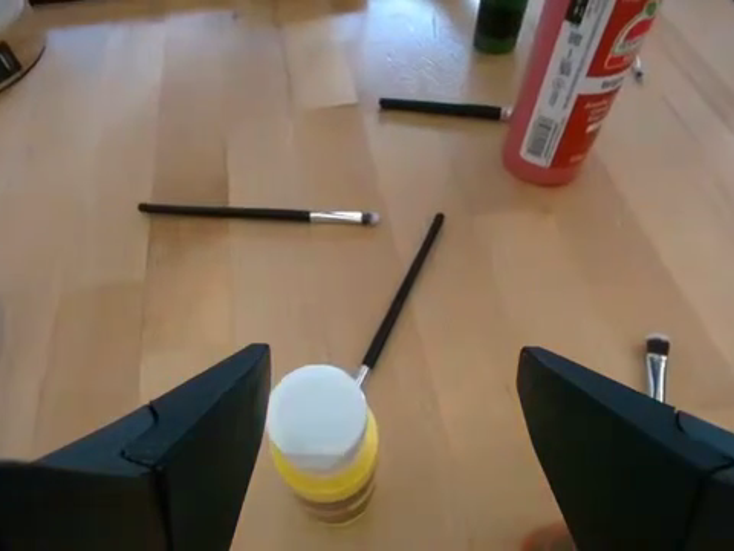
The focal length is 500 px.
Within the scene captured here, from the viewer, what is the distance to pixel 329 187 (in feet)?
1.00

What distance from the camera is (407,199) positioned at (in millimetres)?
300

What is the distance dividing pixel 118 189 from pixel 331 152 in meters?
0.14

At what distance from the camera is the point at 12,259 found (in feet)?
0.90

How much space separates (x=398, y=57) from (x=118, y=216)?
23.4 cm

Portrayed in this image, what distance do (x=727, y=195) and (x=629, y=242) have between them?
0.08m

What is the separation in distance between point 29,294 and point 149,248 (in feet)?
0.22

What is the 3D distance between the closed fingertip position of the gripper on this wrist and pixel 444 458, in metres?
0.13

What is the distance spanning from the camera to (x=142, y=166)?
0.32 m

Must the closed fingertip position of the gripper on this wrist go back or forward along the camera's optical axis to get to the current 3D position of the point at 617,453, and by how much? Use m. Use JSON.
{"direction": "back", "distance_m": 0.036}

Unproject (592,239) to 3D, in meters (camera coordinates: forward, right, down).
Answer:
(0.284, 0.127, -0.020)

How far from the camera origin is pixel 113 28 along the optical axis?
1.326 ft

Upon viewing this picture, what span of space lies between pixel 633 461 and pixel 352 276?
206 mm

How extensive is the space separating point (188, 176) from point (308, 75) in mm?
124

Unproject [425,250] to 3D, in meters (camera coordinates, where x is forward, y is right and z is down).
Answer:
(0.275, 0.032, -0.014)

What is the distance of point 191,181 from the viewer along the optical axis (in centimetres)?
30.8

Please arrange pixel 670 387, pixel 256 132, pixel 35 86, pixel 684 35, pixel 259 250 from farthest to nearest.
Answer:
pixel 684 35
pixel 35 86
pixel 256 132
pixel 259 250
pixel 670 387

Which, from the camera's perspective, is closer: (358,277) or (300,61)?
(358,277)

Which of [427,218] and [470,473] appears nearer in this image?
[470,473]

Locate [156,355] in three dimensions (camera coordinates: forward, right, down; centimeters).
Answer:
(24.3, -10.5, 4.0)

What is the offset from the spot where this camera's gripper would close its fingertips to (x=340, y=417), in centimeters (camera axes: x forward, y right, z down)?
(1.9, -1.3, 1.7)

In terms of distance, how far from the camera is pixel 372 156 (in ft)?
1.05

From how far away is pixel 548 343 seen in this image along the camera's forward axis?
248mm

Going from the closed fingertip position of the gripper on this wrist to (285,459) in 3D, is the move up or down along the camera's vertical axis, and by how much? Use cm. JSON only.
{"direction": "down", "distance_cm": 2.9}

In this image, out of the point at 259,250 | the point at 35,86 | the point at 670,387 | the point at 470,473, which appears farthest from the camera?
the point at 35,86

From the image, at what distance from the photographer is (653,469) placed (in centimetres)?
6.7
